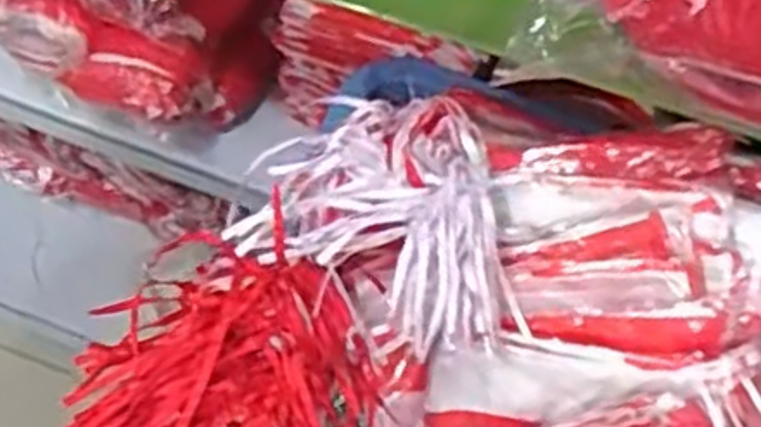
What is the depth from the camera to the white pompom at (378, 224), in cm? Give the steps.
Edges: (223, 232), (497, 232)
True size across the line of sight: about 15.3 cm
Size in the image = 497 - 223 = 274 px
Focal length: about 1000 px
Distance = focal length * true size / size in the image = 1000 * 15.3 / 274 = 55.8 cm
